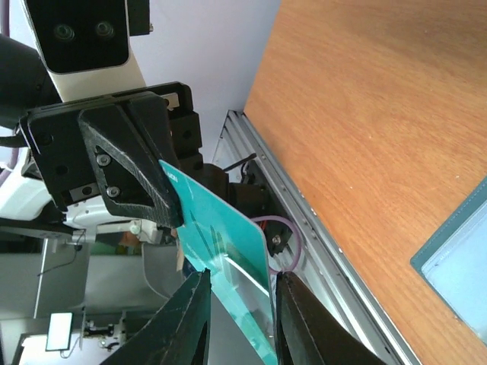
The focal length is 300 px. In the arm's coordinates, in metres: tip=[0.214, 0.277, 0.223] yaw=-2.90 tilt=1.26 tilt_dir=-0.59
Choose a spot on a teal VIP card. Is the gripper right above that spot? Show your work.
Teal VIP card: at (222, 242)
Where the gripper would land: (246, 286)
Error right in the picture ≈ -0.007 m
Error up in the picture ≈ 0.014 m
Picture right, in the arm's axes = (cos(yaw), sin(yaw)) = (cos(-2.90), sin(-2.90)) = (-0.971, -0.239)
Picture up, in the arm's axes = (-sin(yaw), cos(yaw)) = (0.239, -0.971)
Move = error right × picture right + error up × picture up = -0.007 × (-0.971, -0.239) + 0.014 × (0.239, -0.971) = (0.010, -0.012) m
Target = tip + move = (0.214, 0.277) + (0.010, -0.012) = (0.224, 0.265) m
Distance to move = √(0.010² + (-0.012)²) = 0.016 m
Lined up (within 0.02 m)? 0.016 < 0.02, so yes
